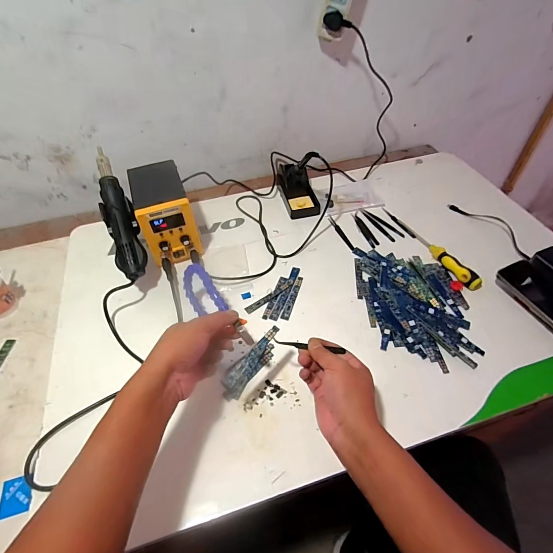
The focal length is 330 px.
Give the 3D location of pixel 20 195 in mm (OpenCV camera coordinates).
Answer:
(-574, -182, 750)

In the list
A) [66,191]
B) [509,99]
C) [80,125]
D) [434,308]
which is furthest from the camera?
[509,99]

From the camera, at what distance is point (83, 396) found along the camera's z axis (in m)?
0.533

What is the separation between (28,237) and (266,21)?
0.718m

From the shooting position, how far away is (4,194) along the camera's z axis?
741 millimetres

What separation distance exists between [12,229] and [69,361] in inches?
17.03

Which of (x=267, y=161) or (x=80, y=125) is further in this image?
(x=267, y=161)

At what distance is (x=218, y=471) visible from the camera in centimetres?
42.9

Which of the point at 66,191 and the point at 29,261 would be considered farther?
the point at 66,191

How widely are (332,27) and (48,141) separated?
623 mm

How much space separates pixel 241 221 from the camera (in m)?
0.752

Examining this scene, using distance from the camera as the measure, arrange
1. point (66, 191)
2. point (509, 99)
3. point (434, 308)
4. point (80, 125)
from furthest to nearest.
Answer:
point (509, 99)
point (66, 191)
point (80, 125)
point (434, 308)

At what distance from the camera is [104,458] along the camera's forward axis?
0.302m

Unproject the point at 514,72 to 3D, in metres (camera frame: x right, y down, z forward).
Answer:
(0.632, -0.541, 0.886)

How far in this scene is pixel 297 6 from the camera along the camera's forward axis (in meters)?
0.649

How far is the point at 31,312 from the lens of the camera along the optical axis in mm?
623

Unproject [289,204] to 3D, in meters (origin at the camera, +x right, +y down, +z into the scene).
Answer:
(0.030, -0.162, 0.751)

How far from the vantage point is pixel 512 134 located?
1024 mm

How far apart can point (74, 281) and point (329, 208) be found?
552 mm

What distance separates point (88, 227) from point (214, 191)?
0.992 feet

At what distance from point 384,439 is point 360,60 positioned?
2.514ft

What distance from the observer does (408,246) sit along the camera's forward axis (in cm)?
68.1

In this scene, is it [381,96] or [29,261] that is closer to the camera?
[29,261]
